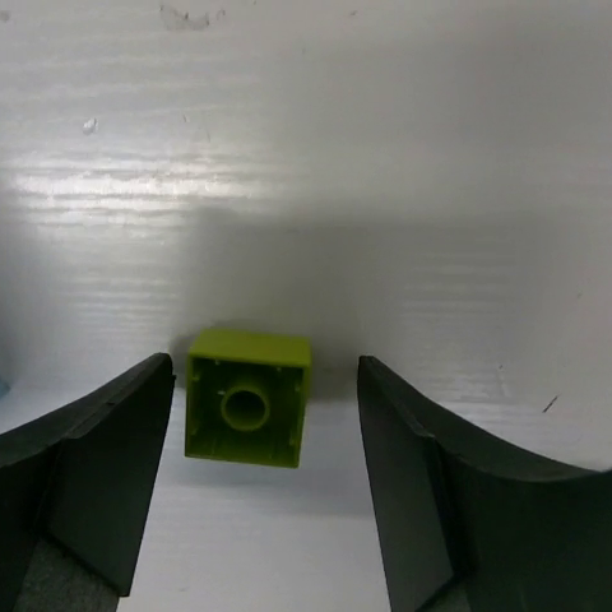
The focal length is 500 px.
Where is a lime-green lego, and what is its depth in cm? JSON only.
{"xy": [247, 376], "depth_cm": 13.7}
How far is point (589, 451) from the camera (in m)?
0.155
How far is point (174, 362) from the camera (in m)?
0.153
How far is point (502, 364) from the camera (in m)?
0.148
